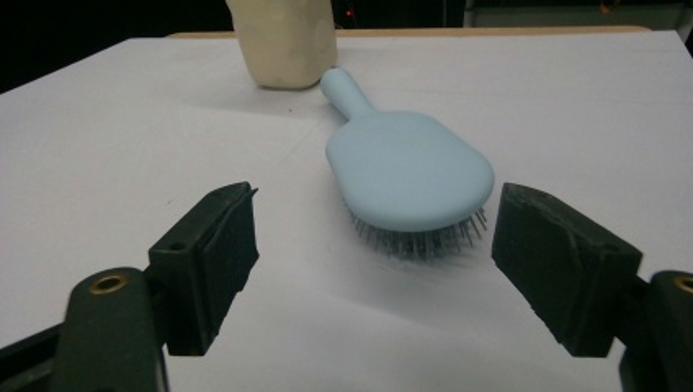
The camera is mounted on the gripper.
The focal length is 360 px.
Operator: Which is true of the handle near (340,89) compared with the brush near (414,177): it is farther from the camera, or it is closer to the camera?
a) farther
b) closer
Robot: a) farther
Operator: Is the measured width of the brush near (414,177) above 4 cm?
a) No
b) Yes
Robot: b) Yes
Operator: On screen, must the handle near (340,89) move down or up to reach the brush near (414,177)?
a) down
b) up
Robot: a) down
